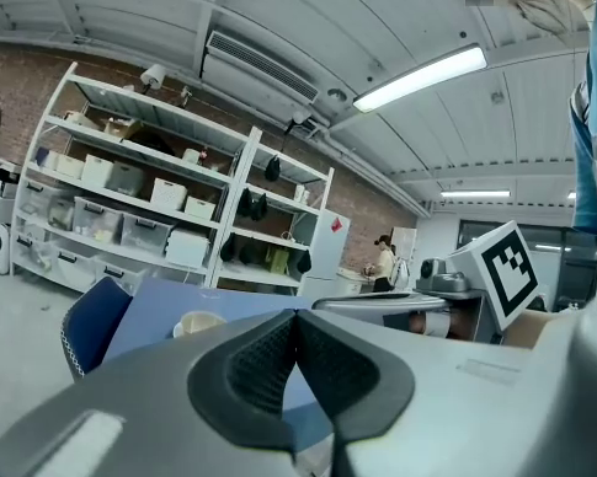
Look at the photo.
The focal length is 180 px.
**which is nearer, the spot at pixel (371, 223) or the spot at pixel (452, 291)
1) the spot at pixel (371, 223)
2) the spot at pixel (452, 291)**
2

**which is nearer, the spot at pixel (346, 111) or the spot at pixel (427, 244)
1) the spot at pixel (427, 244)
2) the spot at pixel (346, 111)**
2

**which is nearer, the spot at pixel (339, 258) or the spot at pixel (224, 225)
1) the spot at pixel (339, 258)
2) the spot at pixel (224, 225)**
2

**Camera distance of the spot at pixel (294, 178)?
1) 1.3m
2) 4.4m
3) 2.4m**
3

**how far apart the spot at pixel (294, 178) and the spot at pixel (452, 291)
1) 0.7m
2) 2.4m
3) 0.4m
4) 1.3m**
2

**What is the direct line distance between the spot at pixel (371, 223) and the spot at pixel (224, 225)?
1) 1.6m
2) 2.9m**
2

